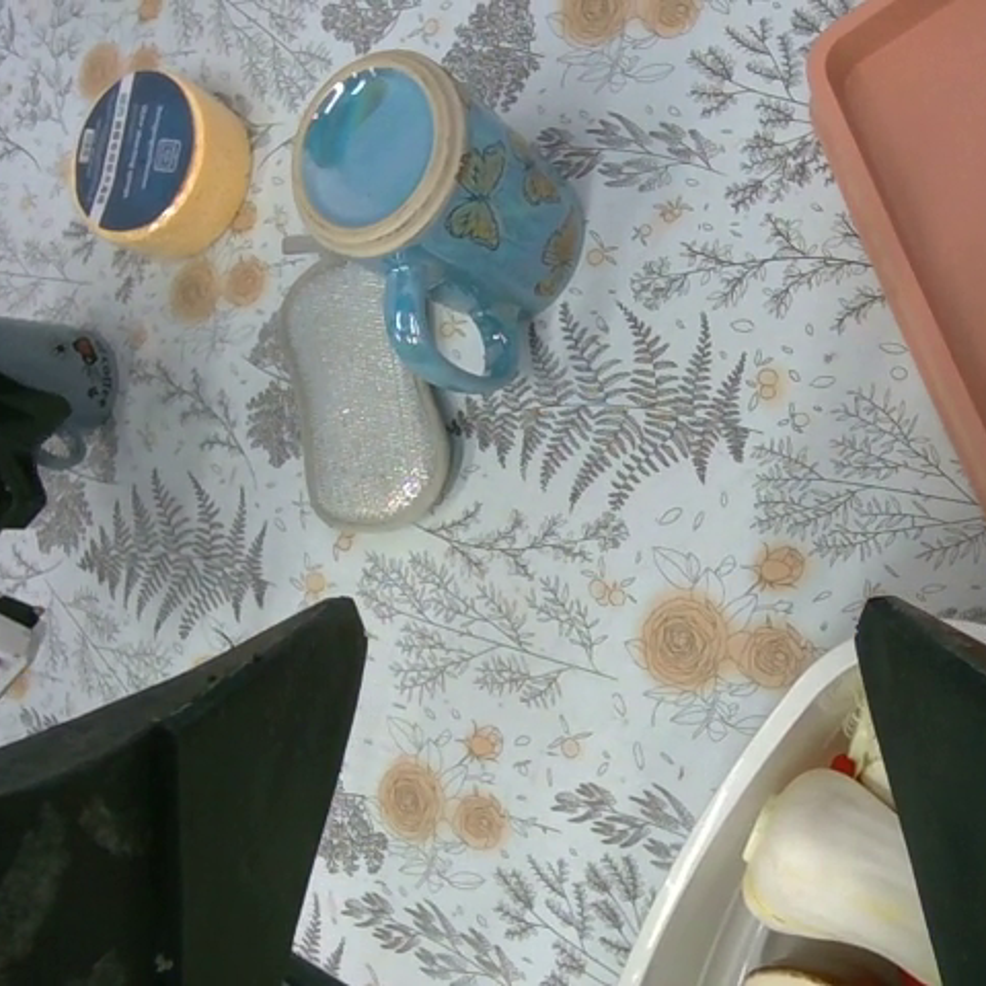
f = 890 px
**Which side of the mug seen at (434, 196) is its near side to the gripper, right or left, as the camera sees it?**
right

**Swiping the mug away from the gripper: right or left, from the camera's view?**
left

